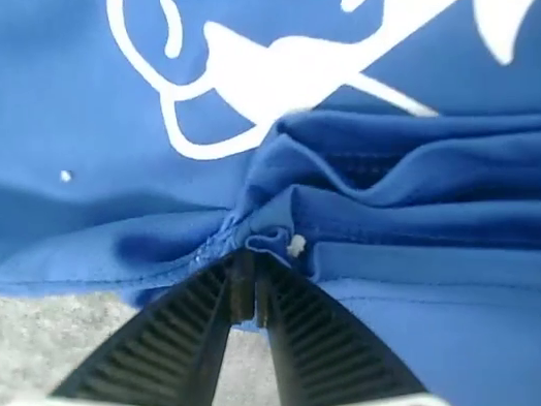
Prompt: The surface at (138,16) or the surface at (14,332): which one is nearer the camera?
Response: the surface at (138,16)

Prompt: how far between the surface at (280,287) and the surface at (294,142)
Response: ~3.6 centimeters

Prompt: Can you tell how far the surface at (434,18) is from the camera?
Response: ~9.3 centimeters

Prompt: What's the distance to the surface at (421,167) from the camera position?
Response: ~10.4 centimeters

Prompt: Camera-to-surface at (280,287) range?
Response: ~11.5 centimeters

